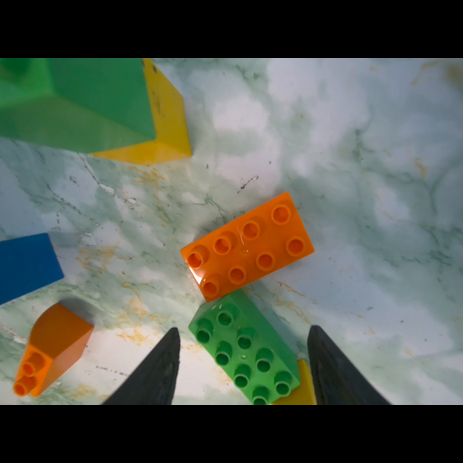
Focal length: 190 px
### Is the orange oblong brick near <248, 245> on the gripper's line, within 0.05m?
Yes.

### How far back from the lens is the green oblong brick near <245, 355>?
0.106m.

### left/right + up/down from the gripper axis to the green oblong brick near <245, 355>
Right by 0.003m, down by 0.018m.

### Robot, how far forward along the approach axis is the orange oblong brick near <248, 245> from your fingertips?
0.022m.

